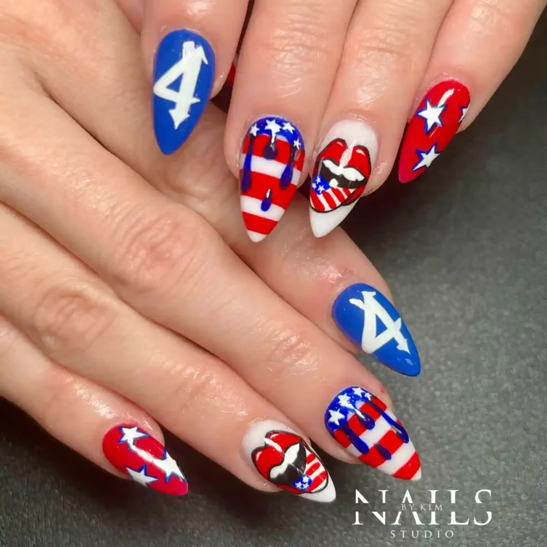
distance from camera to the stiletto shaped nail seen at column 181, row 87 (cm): 16.4
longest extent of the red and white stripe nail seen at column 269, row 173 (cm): 2.2
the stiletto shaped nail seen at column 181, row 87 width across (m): 0.010
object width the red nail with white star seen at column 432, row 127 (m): 0.008
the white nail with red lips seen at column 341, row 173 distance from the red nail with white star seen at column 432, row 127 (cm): 2.0
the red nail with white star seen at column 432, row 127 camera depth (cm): 17.3
